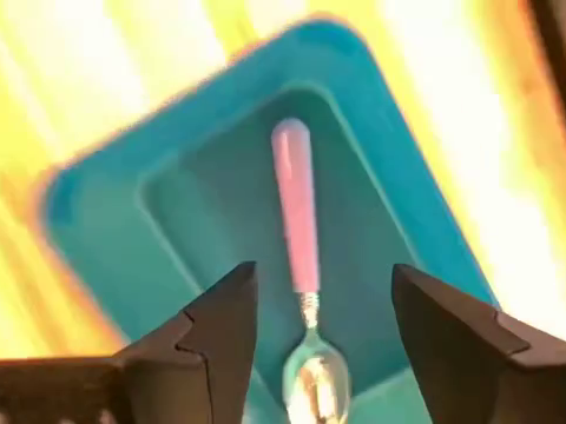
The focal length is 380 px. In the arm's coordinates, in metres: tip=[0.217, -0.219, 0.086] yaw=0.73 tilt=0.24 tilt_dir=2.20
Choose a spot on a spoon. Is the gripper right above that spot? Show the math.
Spoon: pixel (297, 224)
Going straight down, the gripper lands at: (314, 225)
Gap right in the picture ≈ -0.009 m
Gap up in the picture ≈ 0.001 m
Picture right, in the arm's axes = (cos(yaw), sin(yaw)) = (cos(0.73), sin(0.73)) = (0.745, 0.667)
Picture up, in the arm's axes = (-sin(yaw), cos(yaw)) = (-0.667, 0.745)
Move = gap right · picture right + gap up · picture up = -0.009 · (0.745, 0.667) + 0.001 · (-0.667, 0.745) = (-0.007, -0.005) m
New position = tip + move = (0.217, -0.219) + (-0.007, -0.005) = (0.210, -0.224) m
Distance to move = √((-0.007)² + (-0.005)²) = 0.009 m
Lined up (within 0.02 m)? 0.009 < 0.02, so yes
